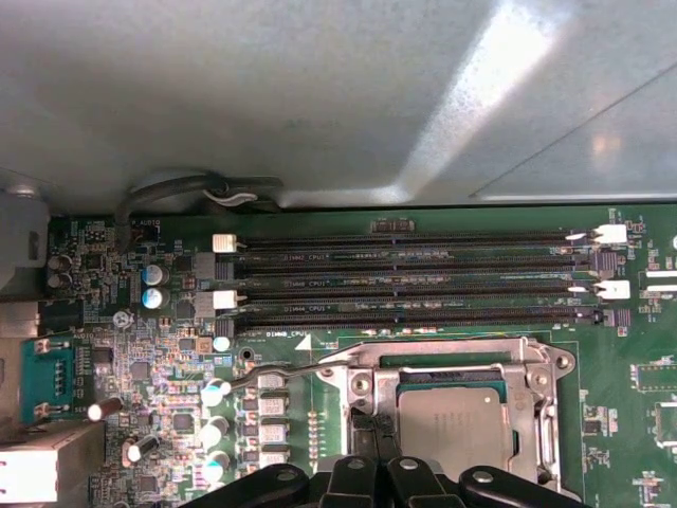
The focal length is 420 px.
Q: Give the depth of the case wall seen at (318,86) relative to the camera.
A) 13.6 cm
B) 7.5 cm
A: B
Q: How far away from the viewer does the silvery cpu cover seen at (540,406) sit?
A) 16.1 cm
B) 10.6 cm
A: A
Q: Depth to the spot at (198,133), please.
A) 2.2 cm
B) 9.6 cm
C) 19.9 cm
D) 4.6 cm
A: B
